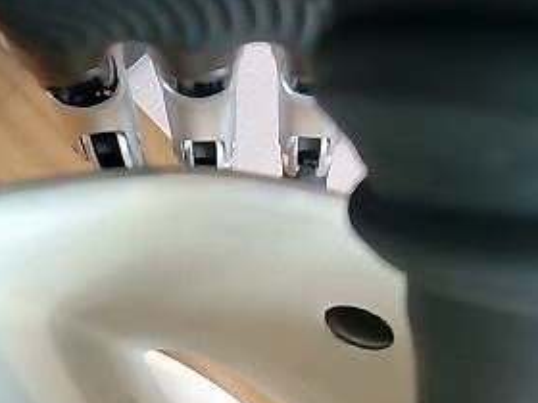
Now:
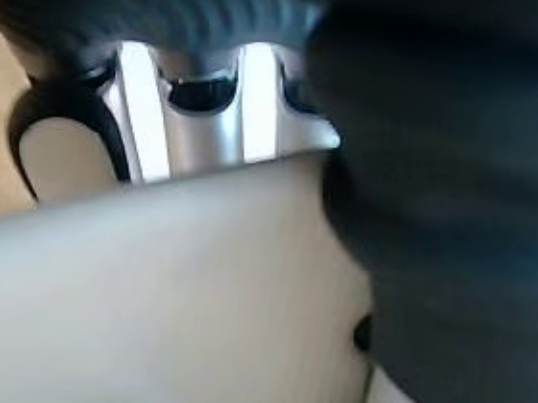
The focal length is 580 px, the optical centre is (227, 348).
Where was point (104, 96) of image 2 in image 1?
moved
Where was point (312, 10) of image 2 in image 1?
on the gripper
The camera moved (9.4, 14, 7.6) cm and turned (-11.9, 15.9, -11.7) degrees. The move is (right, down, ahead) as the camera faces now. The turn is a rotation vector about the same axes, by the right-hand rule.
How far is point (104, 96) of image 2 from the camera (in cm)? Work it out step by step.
Same point in image 1: it moved, so can't triangulate
Depth ≈ 9.0 cm
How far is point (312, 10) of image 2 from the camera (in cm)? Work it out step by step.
Same point in image 1: it moves with the camera, so can't triangulate
Depth ≈ 5.8 cm
